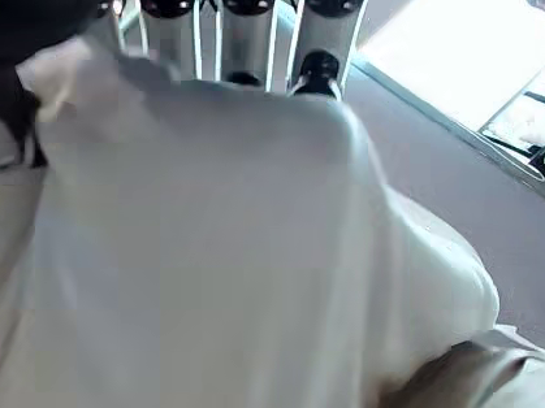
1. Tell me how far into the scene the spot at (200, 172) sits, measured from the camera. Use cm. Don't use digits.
Nine centimetres.
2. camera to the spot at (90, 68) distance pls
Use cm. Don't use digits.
Nine centimetres.
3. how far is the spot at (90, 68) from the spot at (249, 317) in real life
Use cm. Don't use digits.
Seven centimetres.
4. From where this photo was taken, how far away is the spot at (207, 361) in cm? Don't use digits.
Eight centimetres.
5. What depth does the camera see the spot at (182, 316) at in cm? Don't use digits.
Eight centimetres.
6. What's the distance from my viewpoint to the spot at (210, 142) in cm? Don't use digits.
Nine centimetres.
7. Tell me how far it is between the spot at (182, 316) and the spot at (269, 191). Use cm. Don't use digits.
Three centimetres.
